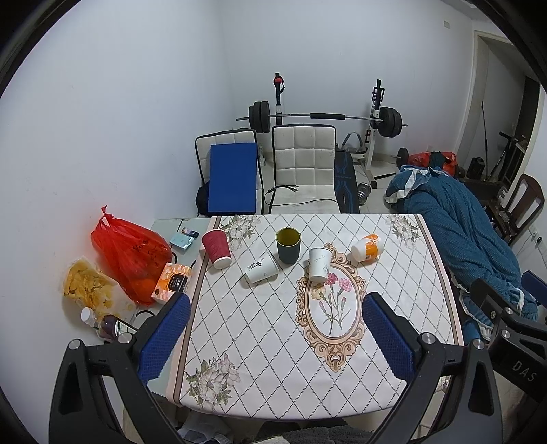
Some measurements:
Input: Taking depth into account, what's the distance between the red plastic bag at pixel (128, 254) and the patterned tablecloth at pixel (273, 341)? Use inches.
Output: 19.2 inches.
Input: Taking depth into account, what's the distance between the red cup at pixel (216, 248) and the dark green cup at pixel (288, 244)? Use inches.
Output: 8.7 inches.
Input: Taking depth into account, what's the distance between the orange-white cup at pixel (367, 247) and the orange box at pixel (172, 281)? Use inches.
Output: 23.5 inches.
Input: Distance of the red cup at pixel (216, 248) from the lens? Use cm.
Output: 62.7 centimetres.
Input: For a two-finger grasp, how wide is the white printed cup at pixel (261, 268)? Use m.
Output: 0.061 metres.
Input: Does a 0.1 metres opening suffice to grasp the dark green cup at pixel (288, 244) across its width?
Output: Yes.
